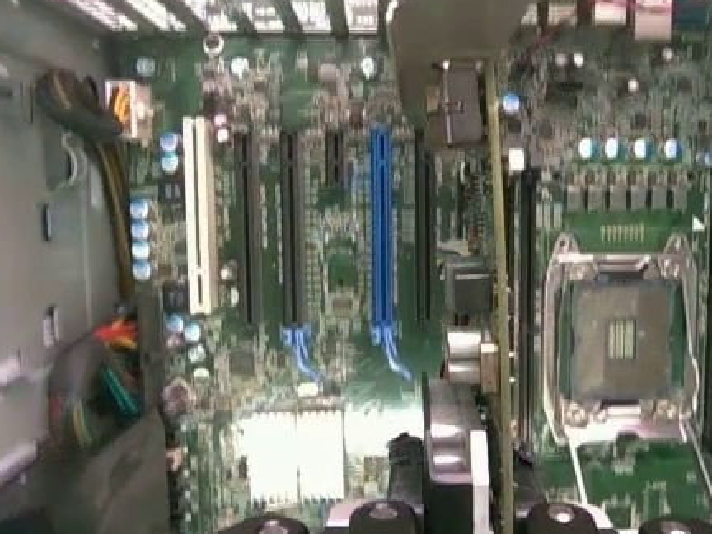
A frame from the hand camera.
1. Is the CPU socket narrower than 4cm or not?
no
2. To put the motherboard at x=313, y=241 at the CPU socket, which way in the frame must it move? Answer with up or down.
down
3. With the motherboard at x=313, y=241 as the goal, is the required motion of the CPU socket to the left or to the right in the image?
left
